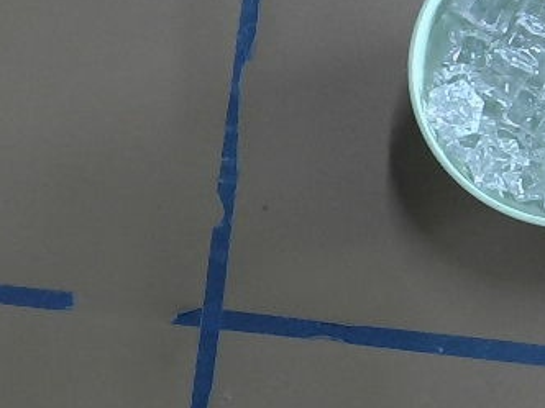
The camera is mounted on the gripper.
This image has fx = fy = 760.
Range to the spot at (270, 225)?
Options: 0.383 meters | 1.222 meters | 0.684 meters
0.383 meters
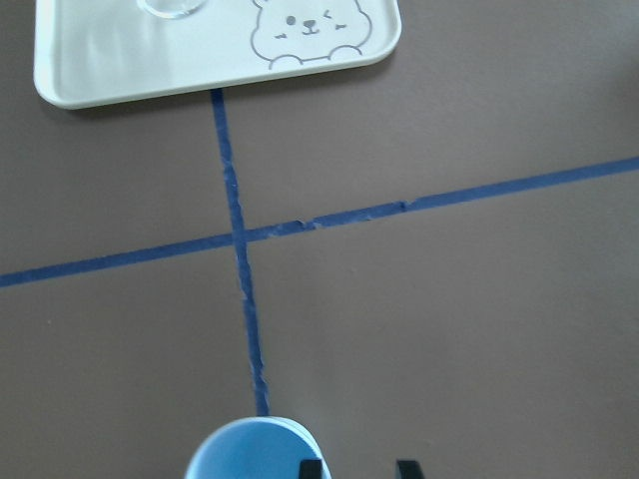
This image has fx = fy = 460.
Range to the spot at (443, 137)?
Options: 0.364 meters | 0.166 meters | 0.798 meters
0.364 meters
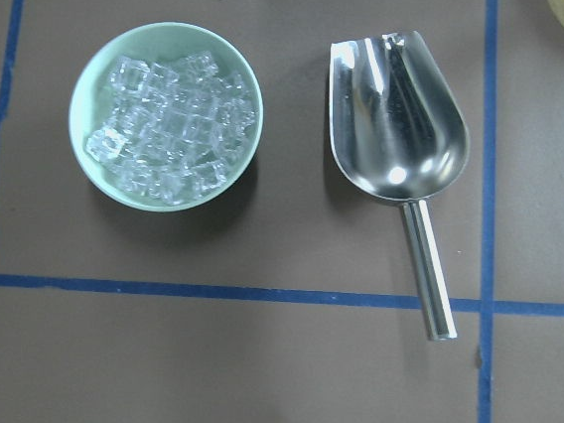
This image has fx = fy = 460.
Range to the spot at (152, 88)?
Options: 0.345 meters | 0.728 meters | 0.501 meters | 0.237 meters
0.345 meters
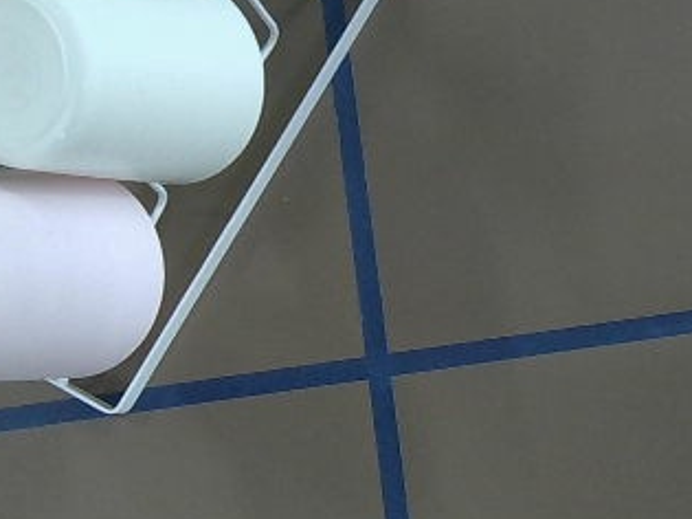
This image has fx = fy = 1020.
Range to the spot at (585, 509)?
Options: 0.419 meters | 0.767 meters
0.419 meters
